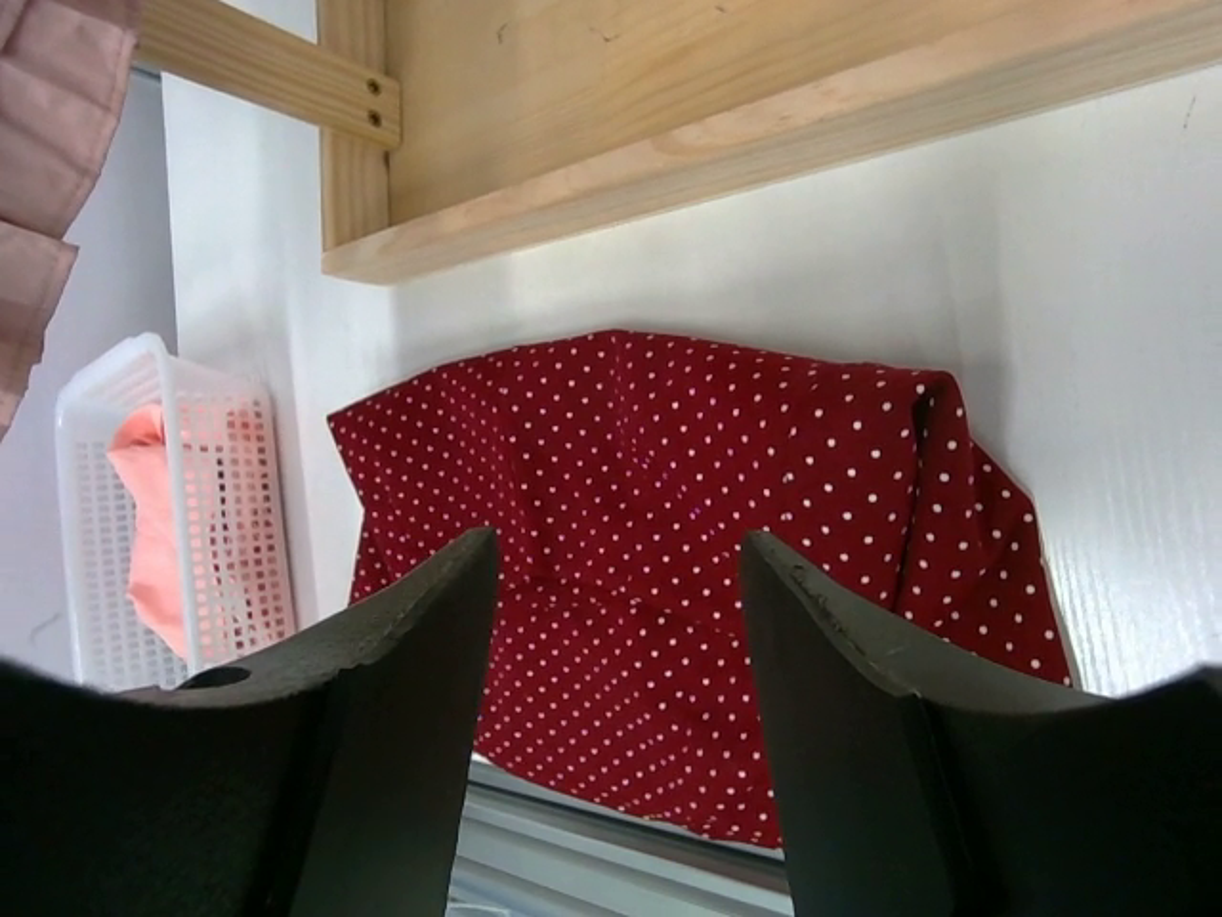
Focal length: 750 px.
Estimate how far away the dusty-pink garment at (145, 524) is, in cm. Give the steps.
True span ≈ 20.9 cm
Edge pixels: (133, 413), (158, 635)
Apparent span = √((158 − 133)² + (635 − 413)²) = 223 px
Depth = focal length × true span ÷ apparent span = 750 × 20.9 ÷ 223 = 70.3 cm
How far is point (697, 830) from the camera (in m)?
0.390
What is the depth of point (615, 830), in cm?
44.4
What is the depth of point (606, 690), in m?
0.416
